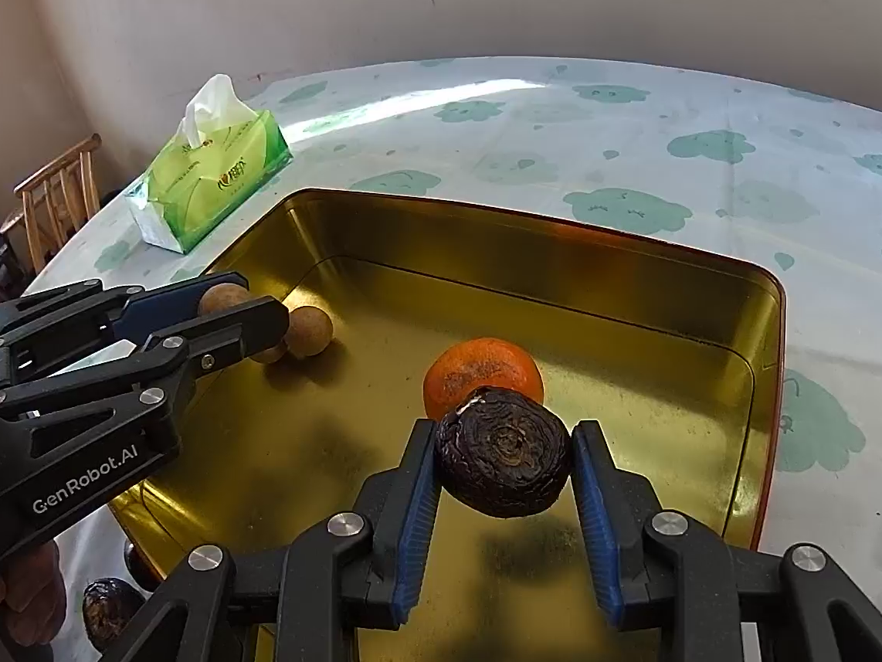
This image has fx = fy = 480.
Edge to edge, the wrinkled dark fruit at (503, 451) spans 33mm.
The nearer to the camera, of the wrinkled dark fruit at (503, 451) and the orange at (473, 364), is the wrinkled dark fruit.
